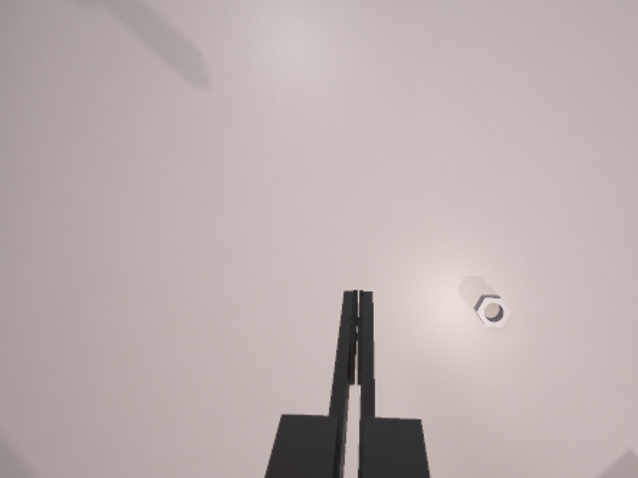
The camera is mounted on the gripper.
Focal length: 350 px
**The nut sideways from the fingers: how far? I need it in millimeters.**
97 mm right, approximately.

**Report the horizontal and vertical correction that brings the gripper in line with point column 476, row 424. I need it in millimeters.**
Move the gripper 82 mm right and 133 mm down.

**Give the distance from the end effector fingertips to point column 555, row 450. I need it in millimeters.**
roughly 203 mm

